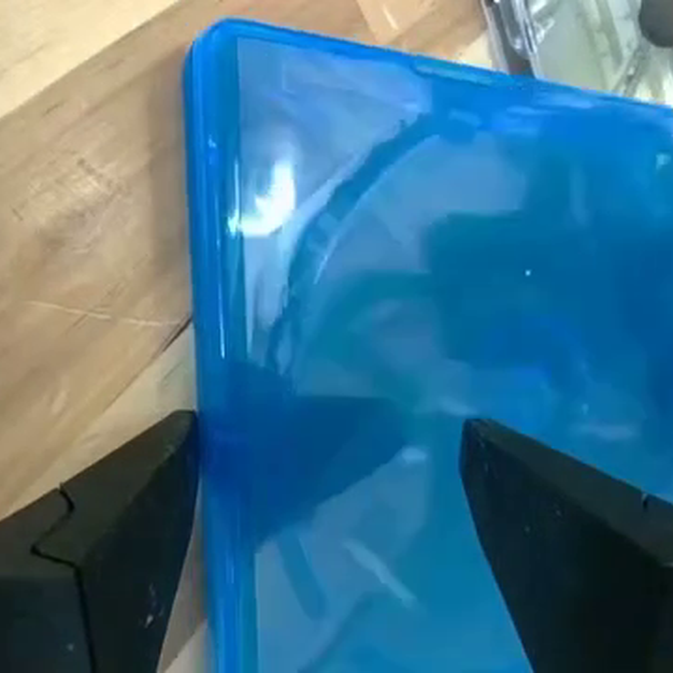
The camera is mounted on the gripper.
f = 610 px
**Robot, is the translucent blue jewel case @ <488, 281> under 5 in from your finger tips? Format: JSON**
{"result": true}

